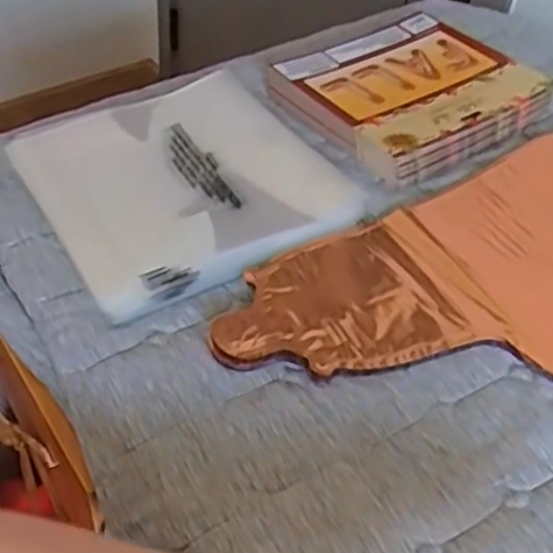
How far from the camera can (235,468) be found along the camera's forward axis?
0.432 metres

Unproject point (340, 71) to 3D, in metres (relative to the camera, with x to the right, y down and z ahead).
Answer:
(0.056, -0.185, 0.694)

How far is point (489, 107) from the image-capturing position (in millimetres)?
672

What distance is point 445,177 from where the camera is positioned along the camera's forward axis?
0.653 meters

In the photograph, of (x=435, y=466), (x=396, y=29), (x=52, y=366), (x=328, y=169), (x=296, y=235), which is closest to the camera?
(x=435, y=466)

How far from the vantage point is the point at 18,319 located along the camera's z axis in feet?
1.683

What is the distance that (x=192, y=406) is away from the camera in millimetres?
462

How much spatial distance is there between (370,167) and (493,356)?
20.4 centimetres

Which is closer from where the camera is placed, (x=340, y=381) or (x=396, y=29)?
(x=340, y=381)

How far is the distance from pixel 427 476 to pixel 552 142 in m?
0.346

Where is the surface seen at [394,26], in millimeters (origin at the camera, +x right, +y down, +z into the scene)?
(113, -245, 757)

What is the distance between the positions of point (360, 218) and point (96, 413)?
9.78 inches

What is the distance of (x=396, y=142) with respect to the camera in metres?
0.618

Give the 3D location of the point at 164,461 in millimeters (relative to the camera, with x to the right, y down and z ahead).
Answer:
(-65, 107, 433)

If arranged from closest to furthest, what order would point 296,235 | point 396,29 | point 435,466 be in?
point 435,466 → point 296,235 → point 396,29

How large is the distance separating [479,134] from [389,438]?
0.317m

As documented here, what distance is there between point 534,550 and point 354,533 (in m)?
0.096

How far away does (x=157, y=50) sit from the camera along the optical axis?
1.913 m

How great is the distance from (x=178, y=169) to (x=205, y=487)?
0.912 ft

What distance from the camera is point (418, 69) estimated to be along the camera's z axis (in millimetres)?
709

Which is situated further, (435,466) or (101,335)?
(101,335)

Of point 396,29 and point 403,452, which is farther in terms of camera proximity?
point 396,29

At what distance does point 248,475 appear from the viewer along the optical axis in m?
0.431
